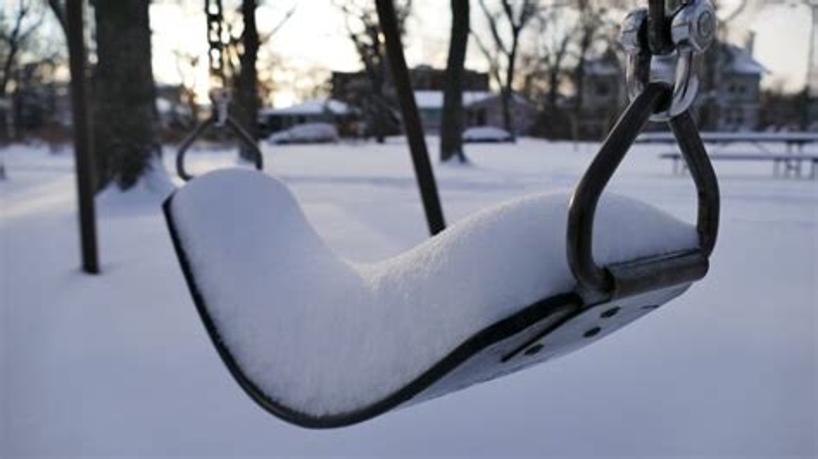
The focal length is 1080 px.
distance camera to the metal hook near [596, 187]: 85.4 cm
the snow-covered swing seat near [423, 289] depth estimate: 86.8 cm
farther one between the spot at [123, 366] and the spot at [128, 149]: the spot at [128, 149]
